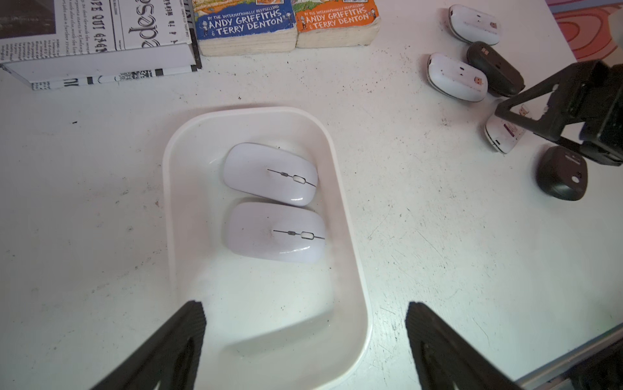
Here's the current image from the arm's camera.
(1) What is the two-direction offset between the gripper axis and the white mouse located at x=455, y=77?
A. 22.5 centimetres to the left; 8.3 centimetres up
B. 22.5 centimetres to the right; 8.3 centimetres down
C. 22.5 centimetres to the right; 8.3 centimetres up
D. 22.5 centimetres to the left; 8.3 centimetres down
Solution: C. 22.5 centimetres to the right; 8.3 centimetres up
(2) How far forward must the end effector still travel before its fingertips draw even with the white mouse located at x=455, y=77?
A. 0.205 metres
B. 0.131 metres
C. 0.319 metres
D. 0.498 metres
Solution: C. 0.319 metres
